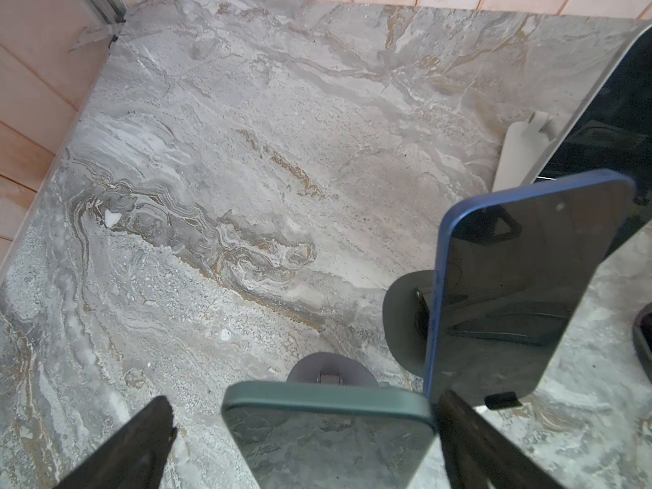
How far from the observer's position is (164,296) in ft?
0.84

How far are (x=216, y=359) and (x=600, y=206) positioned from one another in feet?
0.86

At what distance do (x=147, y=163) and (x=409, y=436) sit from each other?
34.1 centimetres

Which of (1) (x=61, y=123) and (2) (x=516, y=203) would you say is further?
(1) (x=61, y=123)

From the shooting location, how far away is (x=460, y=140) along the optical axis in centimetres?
28.1

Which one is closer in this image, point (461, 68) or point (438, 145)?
point (438, 145)

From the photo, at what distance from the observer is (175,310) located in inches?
9.89

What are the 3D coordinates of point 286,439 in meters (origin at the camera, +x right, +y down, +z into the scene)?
(-0.014, 0.064, 0.093)

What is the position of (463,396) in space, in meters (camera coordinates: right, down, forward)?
(0.087, 0.091, 0.181)

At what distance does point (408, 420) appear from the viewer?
84 mm

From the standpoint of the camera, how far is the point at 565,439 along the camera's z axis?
8.36 inches

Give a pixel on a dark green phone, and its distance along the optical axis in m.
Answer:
[328,427], 0.088 m

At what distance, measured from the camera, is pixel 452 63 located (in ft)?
1.00

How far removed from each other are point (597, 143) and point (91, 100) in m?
0.49

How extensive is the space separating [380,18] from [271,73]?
13.7cm

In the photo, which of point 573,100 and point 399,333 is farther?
point 573,100

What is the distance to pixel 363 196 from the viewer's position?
0.27m

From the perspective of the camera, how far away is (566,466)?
0.682ft

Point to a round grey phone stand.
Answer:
(332,375)
